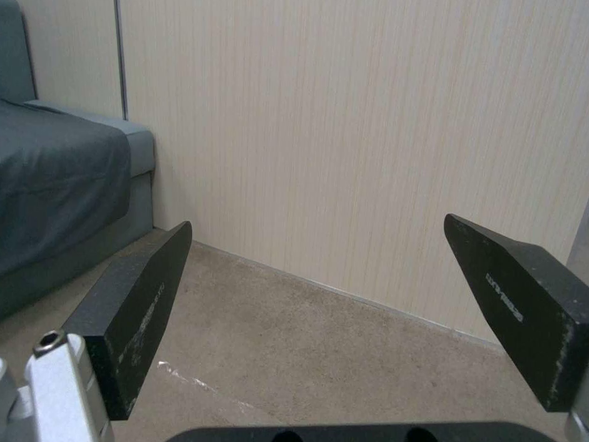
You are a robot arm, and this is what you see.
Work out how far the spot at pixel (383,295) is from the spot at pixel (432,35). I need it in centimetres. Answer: Approximately 51 cm
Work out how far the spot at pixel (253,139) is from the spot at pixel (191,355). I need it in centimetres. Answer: Approximately 46 cm
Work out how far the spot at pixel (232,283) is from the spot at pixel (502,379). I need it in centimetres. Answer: Approximately 71 cm
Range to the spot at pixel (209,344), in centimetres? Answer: Approximately 71 cm
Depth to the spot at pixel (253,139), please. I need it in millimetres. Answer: Approximately 874 mm
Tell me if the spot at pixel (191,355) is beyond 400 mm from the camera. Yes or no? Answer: Yes
